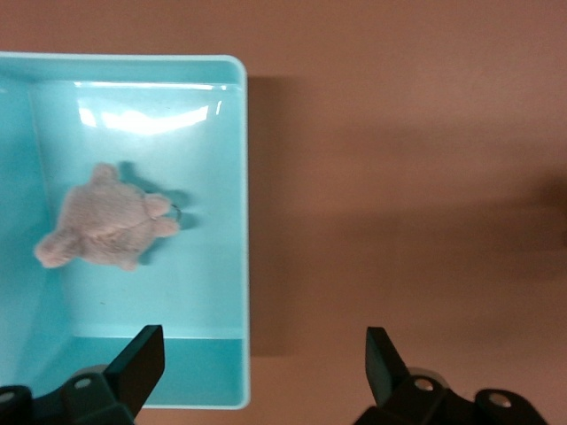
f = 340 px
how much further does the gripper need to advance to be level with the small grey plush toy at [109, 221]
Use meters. 0.154
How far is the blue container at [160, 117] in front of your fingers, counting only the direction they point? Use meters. 0.204
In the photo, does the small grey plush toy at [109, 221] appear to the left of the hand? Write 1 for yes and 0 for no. 1
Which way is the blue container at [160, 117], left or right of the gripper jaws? left
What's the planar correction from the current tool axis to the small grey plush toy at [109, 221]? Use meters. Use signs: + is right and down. [-0.153, -0.044]
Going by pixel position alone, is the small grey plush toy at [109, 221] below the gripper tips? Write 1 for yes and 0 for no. 0
